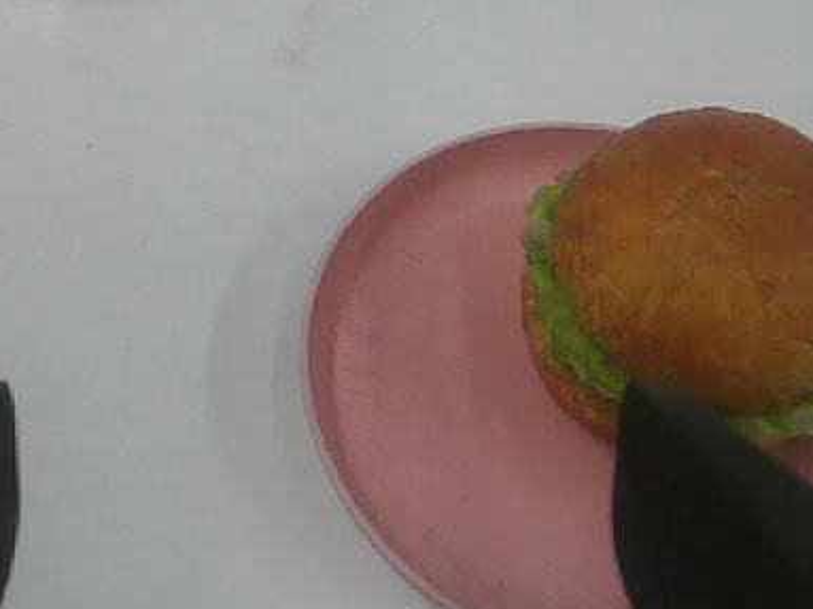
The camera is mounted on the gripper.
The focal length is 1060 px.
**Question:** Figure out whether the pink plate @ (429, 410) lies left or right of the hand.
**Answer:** right

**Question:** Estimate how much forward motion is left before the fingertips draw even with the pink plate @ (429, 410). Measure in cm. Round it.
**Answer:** 22

